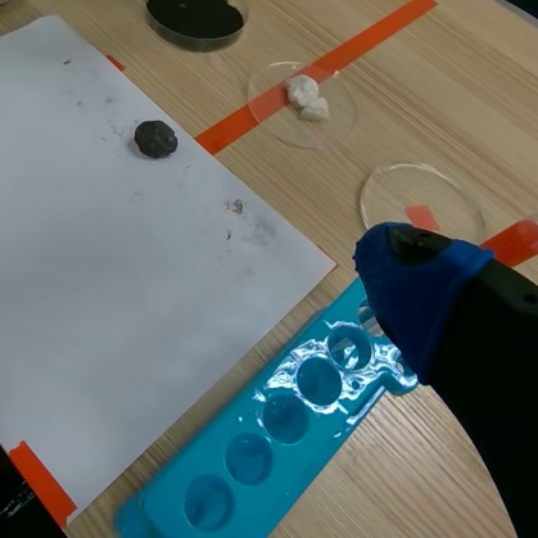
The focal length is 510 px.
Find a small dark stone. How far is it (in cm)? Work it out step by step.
Position in the image: (157, 140)
Endpoints: (146, 120), (164, 157)
Size in pixels = √((164 − 146)² + (157 − 120)²) = 41 px
Actual size ≈ 2.8 cm
Depth = focal length × actual size / size in pixels = 510 × 2.8 / 41 = 34.8 cm
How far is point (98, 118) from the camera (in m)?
0.36
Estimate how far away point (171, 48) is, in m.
0.41
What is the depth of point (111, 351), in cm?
28.3
